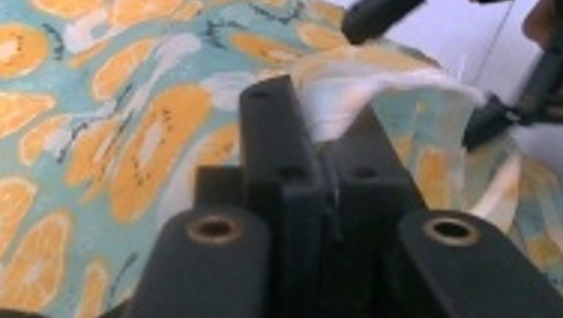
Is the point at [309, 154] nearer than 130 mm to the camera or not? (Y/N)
Y
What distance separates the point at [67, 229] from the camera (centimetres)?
~29.2 cm
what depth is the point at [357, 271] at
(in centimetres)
~9.2 cm
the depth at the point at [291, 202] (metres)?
~0.089 m
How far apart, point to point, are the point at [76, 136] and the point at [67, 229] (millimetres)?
~57 mm
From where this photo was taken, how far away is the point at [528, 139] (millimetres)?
~407 mm
